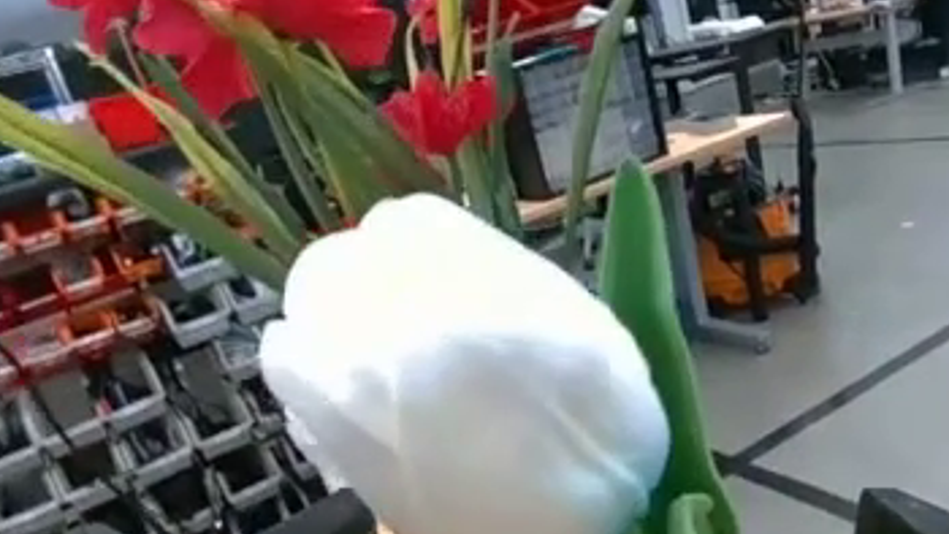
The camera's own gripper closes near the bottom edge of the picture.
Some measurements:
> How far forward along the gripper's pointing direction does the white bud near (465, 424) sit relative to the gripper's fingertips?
7 millimeters
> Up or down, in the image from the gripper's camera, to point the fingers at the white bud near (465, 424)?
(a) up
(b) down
(a) up
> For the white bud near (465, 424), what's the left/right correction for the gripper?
Left by 19 millimeters
